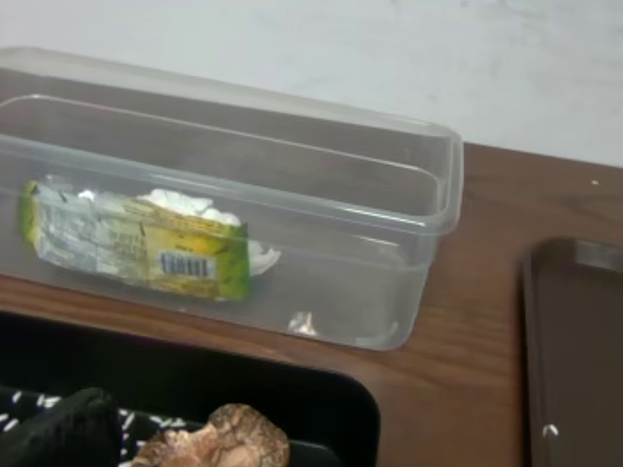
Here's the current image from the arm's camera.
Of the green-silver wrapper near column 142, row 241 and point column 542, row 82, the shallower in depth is the green-silver wrapper near column 142, row 241.
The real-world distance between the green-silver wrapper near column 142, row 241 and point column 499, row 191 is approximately 0.334 m.
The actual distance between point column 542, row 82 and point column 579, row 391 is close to 0.351 m.
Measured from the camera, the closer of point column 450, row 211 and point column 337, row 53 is point column 450, row 211.
